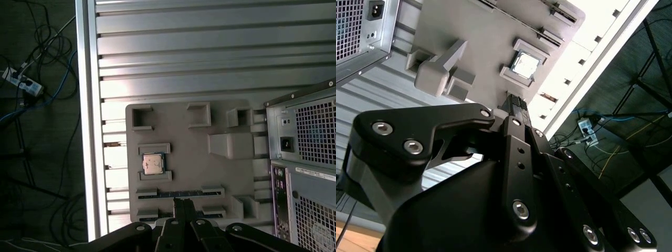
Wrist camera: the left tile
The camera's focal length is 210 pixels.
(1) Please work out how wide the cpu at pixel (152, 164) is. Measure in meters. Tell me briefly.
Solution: 0.035 metres wide.
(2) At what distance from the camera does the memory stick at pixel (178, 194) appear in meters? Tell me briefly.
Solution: 0.352 metres, roughly.
